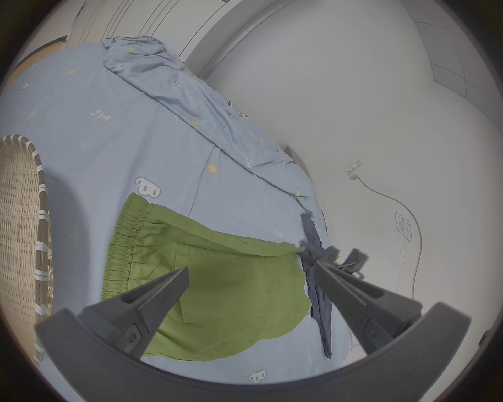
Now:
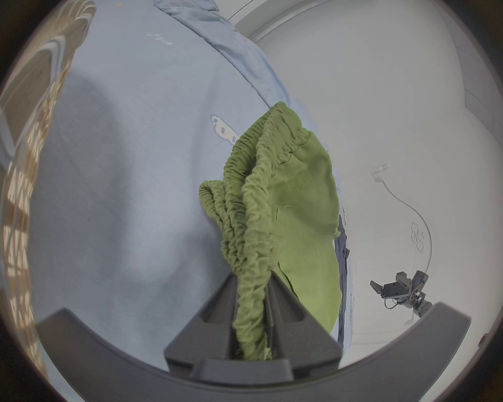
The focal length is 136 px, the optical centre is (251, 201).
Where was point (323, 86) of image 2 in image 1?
[285, 97]
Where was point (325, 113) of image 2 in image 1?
[293, 123]
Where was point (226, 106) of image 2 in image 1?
[151, 163]
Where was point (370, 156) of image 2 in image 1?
[344, 155]
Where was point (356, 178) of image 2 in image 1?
[333, 179]
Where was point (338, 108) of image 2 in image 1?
[304, 115]
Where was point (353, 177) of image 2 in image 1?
[329, 179]
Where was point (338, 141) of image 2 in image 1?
[311, 146]
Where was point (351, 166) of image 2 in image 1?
[327, 168]
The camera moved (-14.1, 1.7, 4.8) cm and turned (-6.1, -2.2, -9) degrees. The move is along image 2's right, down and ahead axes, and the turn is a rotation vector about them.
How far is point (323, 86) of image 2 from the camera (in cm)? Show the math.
Match in image 1: (285, 97)
Lens distortion: too large to triangulate
Depth by eye ≈ 96.0 cm
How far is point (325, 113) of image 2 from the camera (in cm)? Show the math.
Match in image 1: (293, 123)
Lens distortion: too large to triangulate
Depth by eye ≈ 118.5 cm
